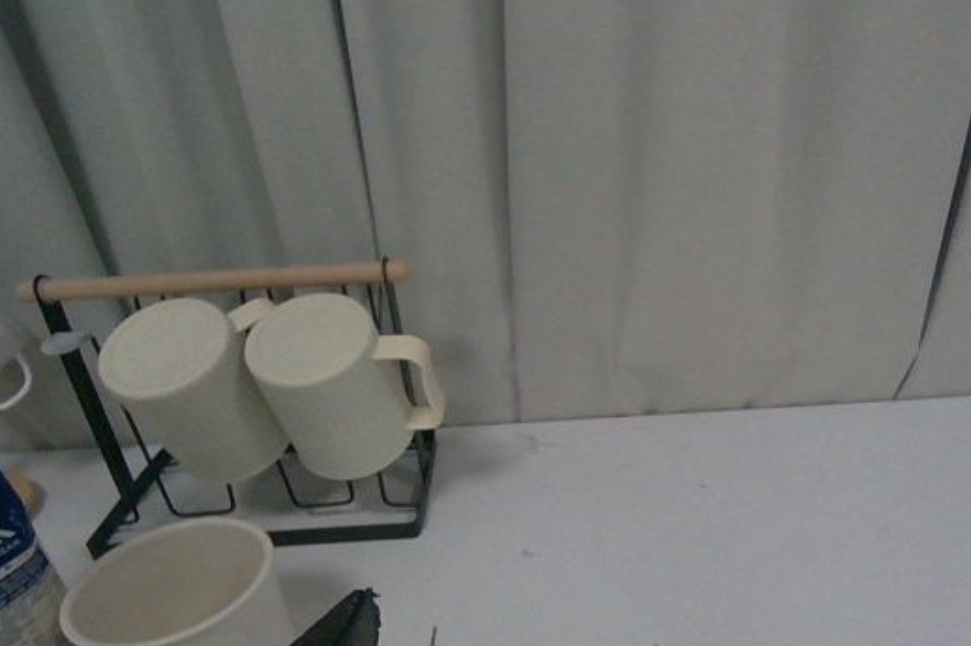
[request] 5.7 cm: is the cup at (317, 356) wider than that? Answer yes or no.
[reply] Yes
